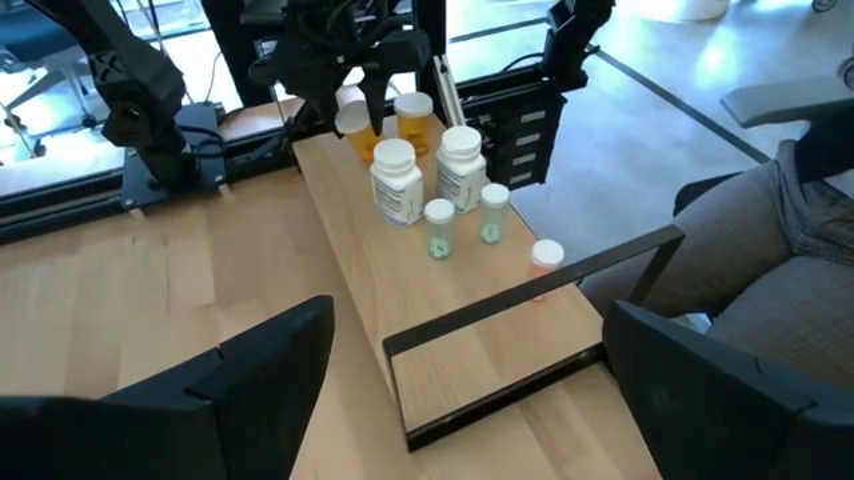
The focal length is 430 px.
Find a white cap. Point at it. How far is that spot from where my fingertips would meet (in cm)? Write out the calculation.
Where the fingertips would meet: pixel (470, 319), depth ≈ 11.0 cm
White cap: pixel (414, 104), depth ≈ 50.3 cm
Ahead = object depth - fingertip depth = 50.3 - 11.0 = 39.3 cm
Right of the fingertips ≈ -2.9 cm
Down from the fingertips ≈ -18.2 cm
Distance = sqrt(ahead^2 + right^2 + down^2) = sqrt(39.3^2 + (-2.9)^2 + (-18.2)^2) = 43.4 cm
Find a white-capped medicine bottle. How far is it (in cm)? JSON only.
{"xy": [441, 207], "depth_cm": 39.4}
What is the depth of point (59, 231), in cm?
53.2
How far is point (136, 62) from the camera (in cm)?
45.2
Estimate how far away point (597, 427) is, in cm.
36.7
